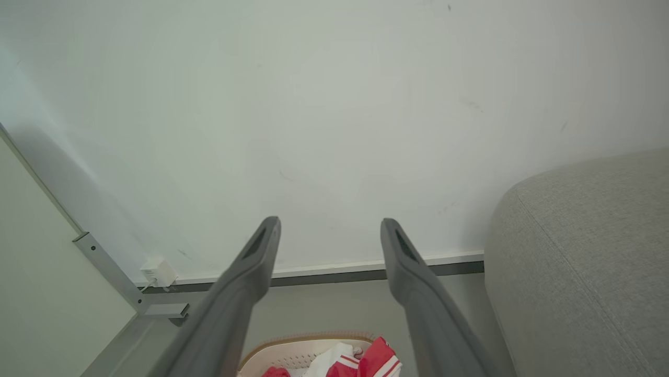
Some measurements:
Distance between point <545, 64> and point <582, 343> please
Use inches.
17
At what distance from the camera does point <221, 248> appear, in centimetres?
83
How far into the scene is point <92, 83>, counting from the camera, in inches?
24
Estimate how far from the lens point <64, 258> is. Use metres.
0.67
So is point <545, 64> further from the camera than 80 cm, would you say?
no
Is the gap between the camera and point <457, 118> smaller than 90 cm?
yes
